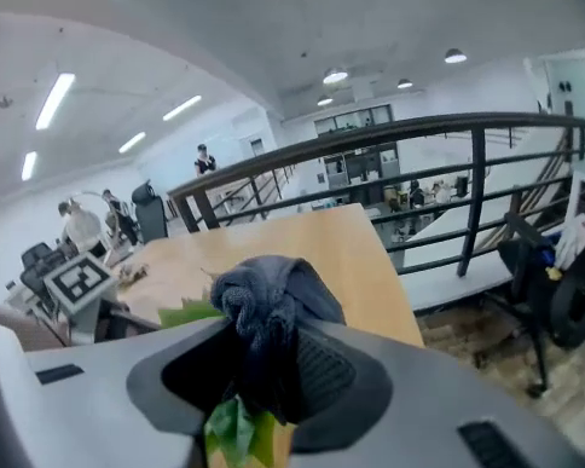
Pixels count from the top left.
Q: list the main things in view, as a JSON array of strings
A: ["gripper", "dark cloth", "green leaves", "wooden table", "metal railing", "office chairs", "black and white marker", "ceiling lights", "people"]
Q: If I drew a straight line from the spot at x=145, y=306 to the dark blue cloth at x=270, y=300, how long would it be in cm? Number only.
A: 53
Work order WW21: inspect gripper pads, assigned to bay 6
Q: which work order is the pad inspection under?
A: The pad inspection is under work order WW21.
Q: Which of these two is further from the camera: the spot at x=249, y=133, the dark blue cloth at x=270, y=300?
A: spot at x=249, y=133
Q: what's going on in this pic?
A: A wide-angle gripper view of a bunched-up dark cloth between the jaws, over a wooden table beside a railing in a bright, open workspace.
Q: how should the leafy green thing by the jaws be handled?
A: Gently, so the leaves don't tear or crease.
